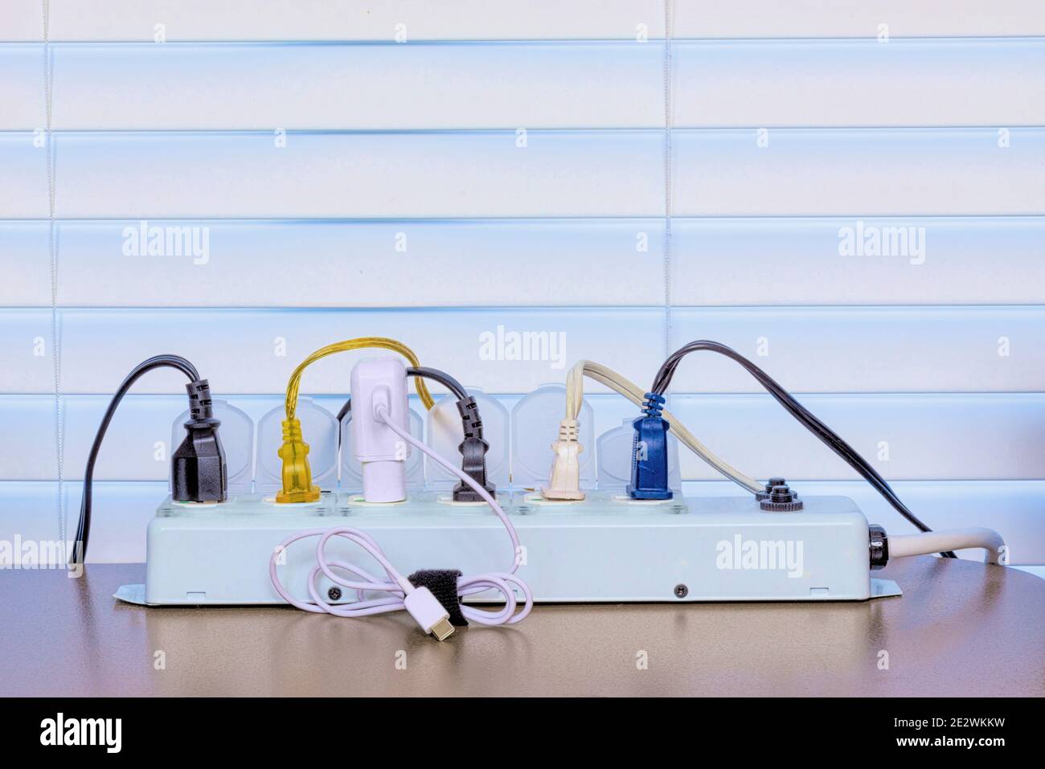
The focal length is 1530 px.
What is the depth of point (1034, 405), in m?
0.93
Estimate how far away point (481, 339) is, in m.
0.92
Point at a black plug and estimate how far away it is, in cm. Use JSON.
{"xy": [199, 452], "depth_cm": 65.0}
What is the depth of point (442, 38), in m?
0.91
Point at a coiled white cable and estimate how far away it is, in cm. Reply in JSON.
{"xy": [394, 576], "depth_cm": 58.4}
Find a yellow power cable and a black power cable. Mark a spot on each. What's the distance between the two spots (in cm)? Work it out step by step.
Yellow power cable: at (293, 424), depth ≈ 66.2 cm
Black power cable: at (797, 415), depth ≈ 71.1 cm
Offset across the image ≈ 22.7 cm
Depth offset = 71.1 - 66.2 = 4.9 cm
Distance = √(offset across the image² + depth offset²) = √(22.7² + 4.9²) = 23.2 cm
